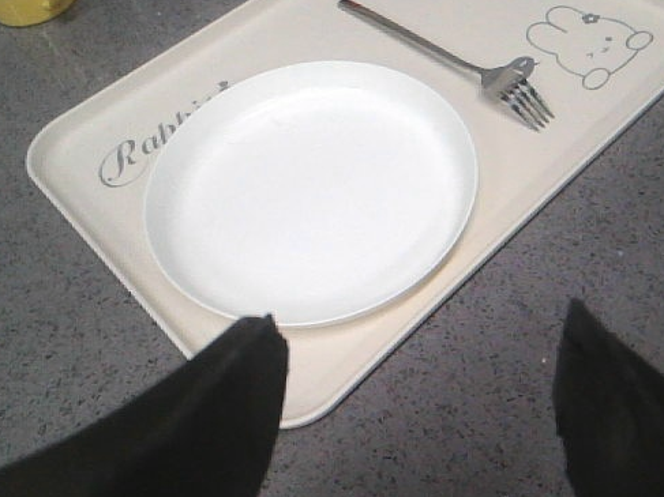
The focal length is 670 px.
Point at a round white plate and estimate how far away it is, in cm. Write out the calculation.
Position in the image: (308, 195)
Edges: (146, 193), (475, 193)
Size in pixels = 475 - 146 = 329 px
True size ≈ 18.2 cm
Distance = focal length · true size / size in pixels = 670 · 18.2 / 329 = 37.1 cm
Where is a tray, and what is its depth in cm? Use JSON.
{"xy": [612, 38], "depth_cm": 44.5}
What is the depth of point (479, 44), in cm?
45.2
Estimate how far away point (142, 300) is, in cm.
34.2
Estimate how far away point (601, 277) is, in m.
0.345
